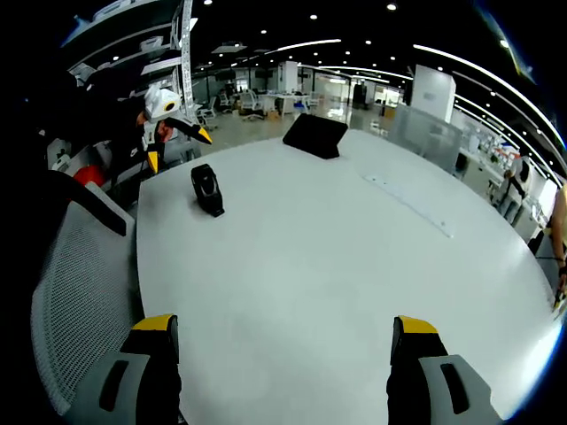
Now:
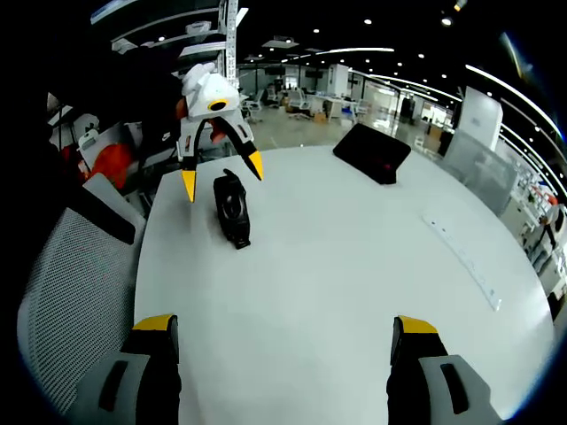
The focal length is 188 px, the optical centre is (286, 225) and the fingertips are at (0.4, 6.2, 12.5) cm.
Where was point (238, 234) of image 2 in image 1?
[214, 206]
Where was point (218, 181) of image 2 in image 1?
[195, 170]
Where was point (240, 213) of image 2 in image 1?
[214, 190]
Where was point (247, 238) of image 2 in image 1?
[221, 207]
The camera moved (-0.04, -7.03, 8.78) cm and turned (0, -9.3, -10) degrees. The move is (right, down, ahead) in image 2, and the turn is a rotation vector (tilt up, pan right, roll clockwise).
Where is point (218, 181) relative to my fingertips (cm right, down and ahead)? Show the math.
In image 1: (195, 170)
Lens distortion: too large to triangulate
Depth ≈ 28.6 cm
Right of the camera ≈ -11.0 cm
Down from the camera ≈ -7.1 cm
Offset = (right, down, depth) - fingertips = (-11.0, -7.1, 28.6) - (0.4, 6.2, 12.5) = (-11.4, -13.3, 16.1) cm
Between the fingers? no
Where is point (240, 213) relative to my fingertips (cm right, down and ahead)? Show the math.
In image 1: (214, 190)
Lens distortion: too large to triangulate
Depth ≈ 27.6 cm
Right of the camera ≈ -6.9 cm
Down from the camera ≈ -1.7 cm
Offset = (right, down, depth) - fingertips = (-6.9, -1.7, 27.6) - (0.4, 6.2, 12.5) = (-7.3, -7.9, 15.1) cm
Between the fingers? no
